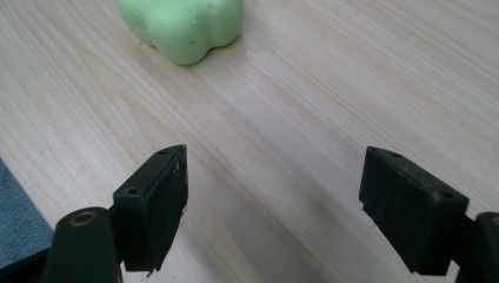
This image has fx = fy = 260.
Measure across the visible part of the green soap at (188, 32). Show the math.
True span ~ 5.8 cm
Opposite edges: (133, 32), (239, 32)
Span in pixels = 239 - 133 = 106 px
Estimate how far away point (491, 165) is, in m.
0.13
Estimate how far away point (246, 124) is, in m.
0.14
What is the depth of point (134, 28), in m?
0.14
